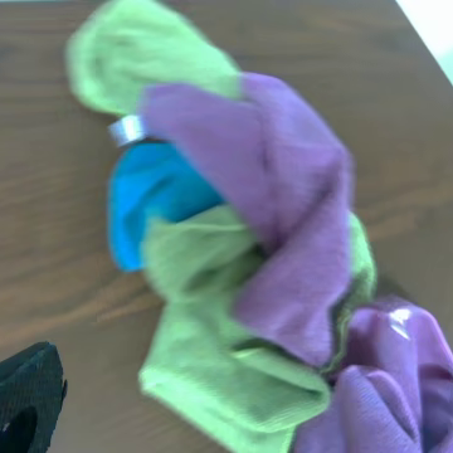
If you want to line up with the green cloth located at (222, 376), is it a left or a right move? Use a full sentence.
Answer:
Compared with the jaws, the green cloth located at (222, 376) is off to the left.
In the approach direction, what's the distance between the fingertips and the green cloth located at (222, 376)? A rough figure will do. Use a full sentence.
Answer:
For the fingertips to be even with the green cloth located at (222, 376), the arm must advance 0.15 metres.
By how much should the gripper move forward to bring its tips level with the violet cloth located at (258, 144)? A rough figure will do. Use a full sentence.
Answer:
The fingertips would draw even with the violet cloth located at (258, 144) after a forward move of 0.24 metres.
